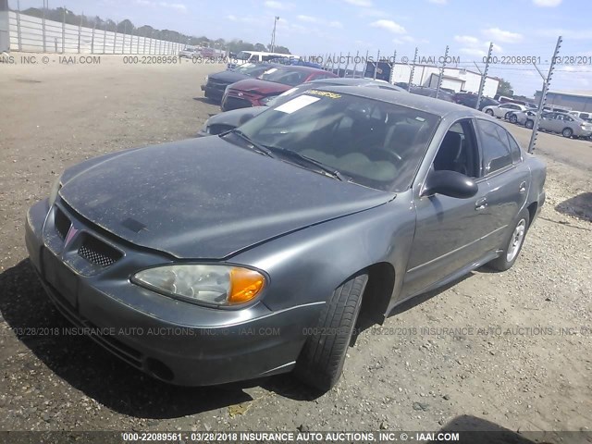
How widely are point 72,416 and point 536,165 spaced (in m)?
4.77

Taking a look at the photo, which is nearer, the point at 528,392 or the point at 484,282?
the point at 528,392

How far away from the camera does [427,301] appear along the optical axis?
172 inches

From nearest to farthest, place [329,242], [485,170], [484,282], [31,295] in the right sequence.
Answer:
1. [329,242]
2. [31,295]
3. [485,170]
4. [484,282]

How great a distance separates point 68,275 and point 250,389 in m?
1.14

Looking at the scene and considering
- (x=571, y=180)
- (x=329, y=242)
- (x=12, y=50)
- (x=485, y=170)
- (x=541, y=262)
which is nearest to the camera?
(x=329, y=242)

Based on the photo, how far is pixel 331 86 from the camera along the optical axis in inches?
175

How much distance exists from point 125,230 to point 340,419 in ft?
4.93

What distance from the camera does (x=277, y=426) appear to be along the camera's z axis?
257 cm

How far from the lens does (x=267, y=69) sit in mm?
13383

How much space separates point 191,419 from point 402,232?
158cm

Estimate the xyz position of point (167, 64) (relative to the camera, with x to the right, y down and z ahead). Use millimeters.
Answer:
(-10677, -13143, 42000)

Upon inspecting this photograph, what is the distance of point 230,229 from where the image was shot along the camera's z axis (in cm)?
248

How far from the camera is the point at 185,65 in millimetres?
43844

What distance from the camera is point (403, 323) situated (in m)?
3.87

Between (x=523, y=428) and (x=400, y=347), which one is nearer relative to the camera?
(x=523, y=428)

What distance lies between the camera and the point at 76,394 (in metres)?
2.49

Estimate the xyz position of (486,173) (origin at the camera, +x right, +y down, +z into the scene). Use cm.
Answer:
(156, -40, 415)

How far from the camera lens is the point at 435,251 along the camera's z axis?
3.49 meters

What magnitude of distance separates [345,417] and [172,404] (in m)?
0.92

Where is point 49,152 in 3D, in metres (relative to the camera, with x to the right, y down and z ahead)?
(-3.30, -0.93, 6.74)

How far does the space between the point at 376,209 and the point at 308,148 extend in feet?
2.82

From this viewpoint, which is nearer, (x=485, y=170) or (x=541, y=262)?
(x=485, y=170)
